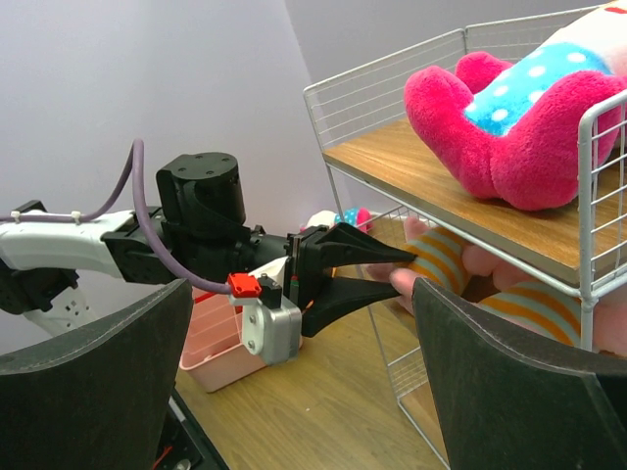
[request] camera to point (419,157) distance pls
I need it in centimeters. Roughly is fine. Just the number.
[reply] 32
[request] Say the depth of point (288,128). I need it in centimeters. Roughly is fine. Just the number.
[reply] 106
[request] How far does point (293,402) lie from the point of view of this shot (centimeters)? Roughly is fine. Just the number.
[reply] 66
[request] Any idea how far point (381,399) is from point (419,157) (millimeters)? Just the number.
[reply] 442
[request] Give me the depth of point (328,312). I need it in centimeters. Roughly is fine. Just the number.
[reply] 33
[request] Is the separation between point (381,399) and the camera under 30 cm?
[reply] No
